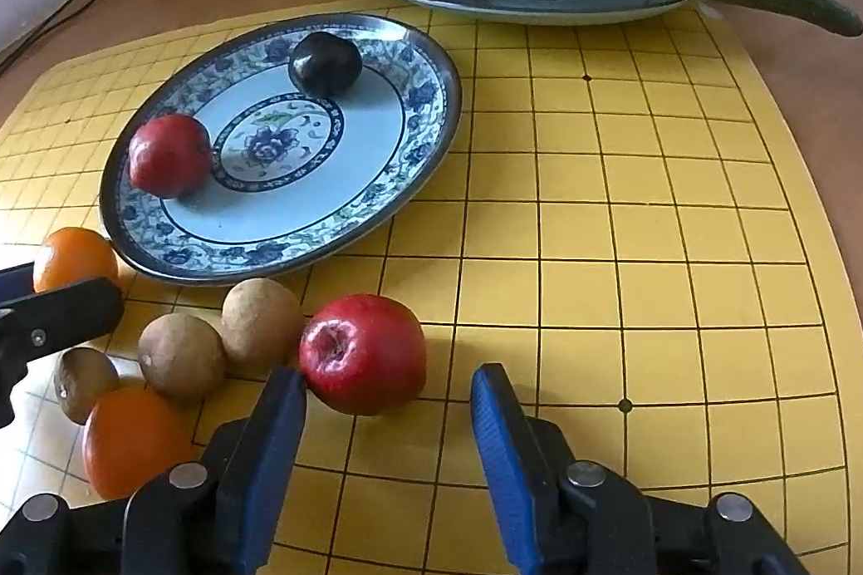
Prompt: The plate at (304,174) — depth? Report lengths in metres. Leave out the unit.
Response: 0.183

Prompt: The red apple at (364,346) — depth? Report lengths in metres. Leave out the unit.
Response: 0.114

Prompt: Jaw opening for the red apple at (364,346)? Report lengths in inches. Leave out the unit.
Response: 1.2

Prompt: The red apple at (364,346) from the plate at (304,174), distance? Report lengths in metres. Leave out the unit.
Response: 0.089

